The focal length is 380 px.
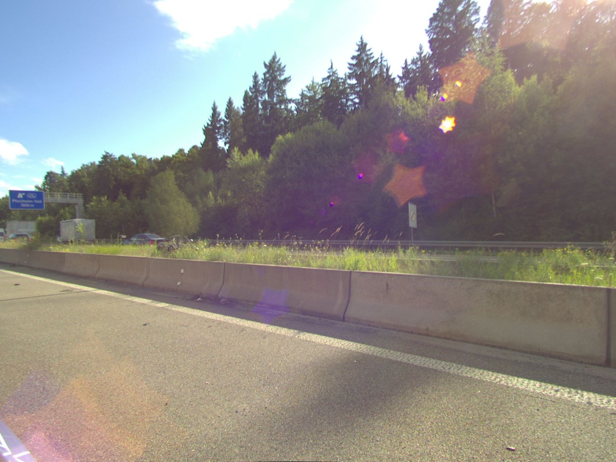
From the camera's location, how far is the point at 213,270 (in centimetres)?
914

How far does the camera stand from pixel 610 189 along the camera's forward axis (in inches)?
882

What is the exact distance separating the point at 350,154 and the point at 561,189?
14.0 m

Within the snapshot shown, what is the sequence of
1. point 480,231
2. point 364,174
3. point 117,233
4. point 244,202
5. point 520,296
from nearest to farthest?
point 520,296
point 480,231
point 364,174
point 244,202
point 117,233

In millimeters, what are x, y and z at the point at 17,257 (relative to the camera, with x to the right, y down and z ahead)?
(-15677, 1409, 20175)

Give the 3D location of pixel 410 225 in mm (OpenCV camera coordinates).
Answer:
(6767, -327, 25548)

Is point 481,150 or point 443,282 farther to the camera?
point 481,150

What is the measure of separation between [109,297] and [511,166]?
74.5 ft

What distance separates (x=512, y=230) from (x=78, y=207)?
68.8 metres

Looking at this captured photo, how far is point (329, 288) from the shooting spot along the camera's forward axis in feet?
22.7

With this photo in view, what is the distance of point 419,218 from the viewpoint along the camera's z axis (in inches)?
1138

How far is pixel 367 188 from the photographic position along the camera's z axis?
99.4ft

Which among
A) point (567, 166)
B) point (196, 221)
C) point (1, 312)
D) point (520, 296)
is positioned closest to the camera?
point (520, 296)

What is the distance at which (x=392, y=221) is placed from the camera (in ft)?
99.6

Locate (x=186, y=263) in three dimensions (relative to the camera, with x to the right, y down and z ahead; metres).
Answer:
(-3.16, 0.83, 9.86)

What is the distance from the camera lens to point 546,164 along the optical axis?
22.9 meters

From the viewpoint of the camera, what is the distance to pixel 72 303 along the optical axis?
8.47 meters

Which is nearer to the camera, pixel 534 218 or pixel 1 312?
pixel 1 312

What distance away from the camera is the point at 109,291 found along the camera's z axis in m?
10.3

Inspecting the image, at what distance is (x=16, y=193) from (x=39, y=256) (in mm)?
54698

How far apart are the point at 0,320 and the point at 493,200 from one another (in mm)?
26516

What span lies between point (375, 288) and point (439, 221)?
82.6 feet

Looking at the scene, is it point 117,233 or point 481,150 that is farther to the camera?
point 117,233
